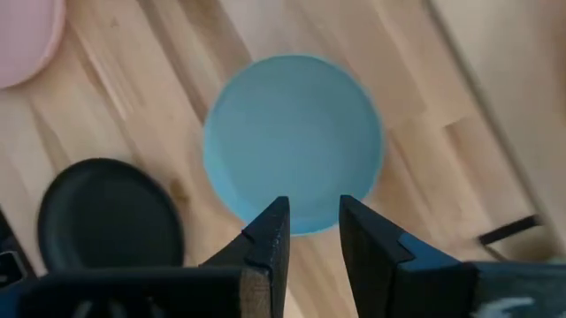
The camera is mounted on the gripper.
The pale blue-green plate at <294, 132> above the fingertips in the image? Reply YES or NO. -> YES.
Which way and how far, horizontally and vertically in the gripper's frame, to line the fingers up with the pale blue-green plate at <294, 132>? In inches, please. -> The gripper should go 0.2 in left and 1.0 in down.
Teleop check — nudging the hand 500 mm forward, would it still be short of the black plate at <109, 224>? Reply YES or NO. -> NO.
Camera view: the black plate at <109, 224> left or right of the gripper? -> The answer is left.
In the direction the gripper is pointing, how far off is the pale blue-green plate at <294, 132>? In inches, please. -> About 8.1 in, forward only.
